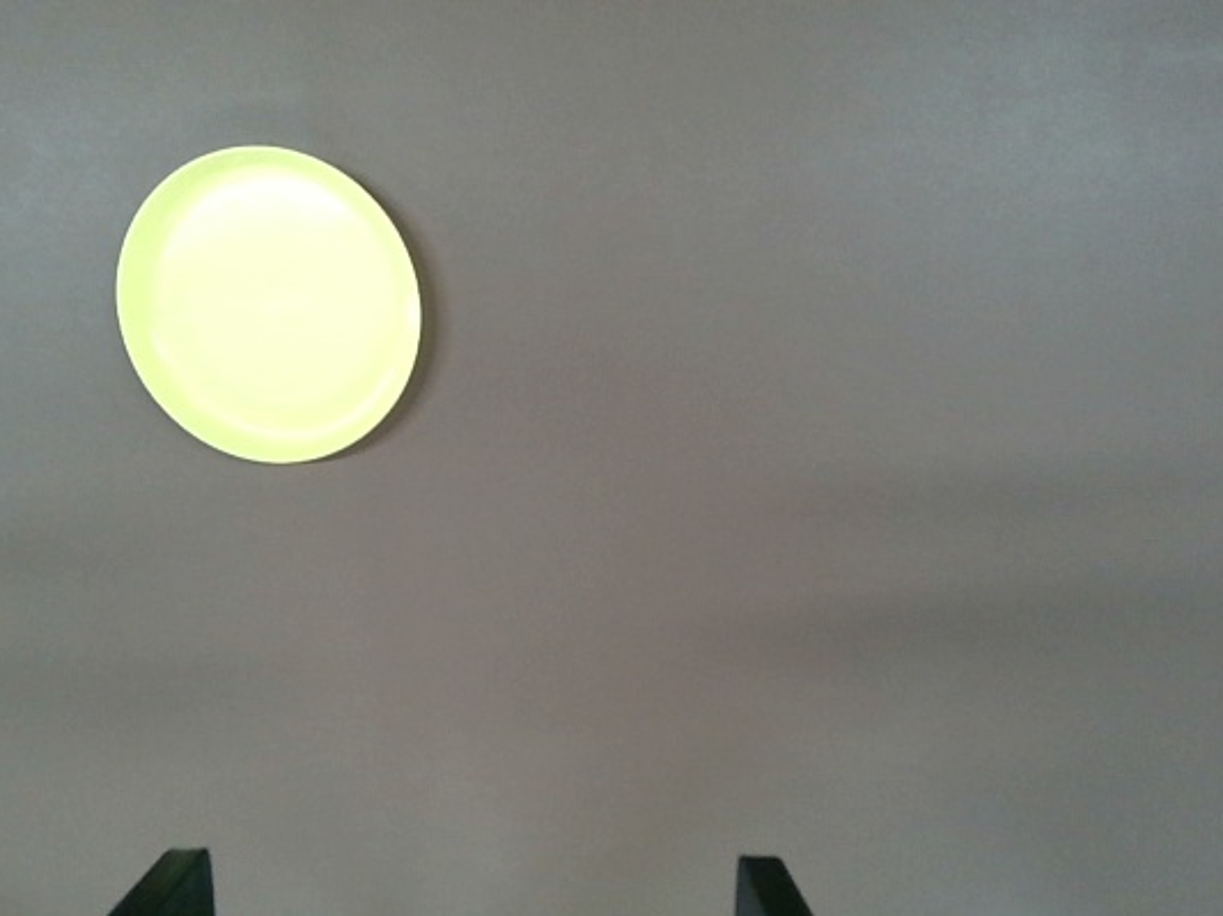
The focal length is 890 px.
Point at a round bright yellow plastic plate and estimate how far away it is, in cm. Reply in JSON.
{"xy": [269, 292], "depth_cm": 54.2}
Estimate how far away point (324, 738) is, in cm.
63.8
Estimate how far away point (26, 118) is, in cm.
52.2
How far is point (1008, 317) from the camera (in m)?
0.54
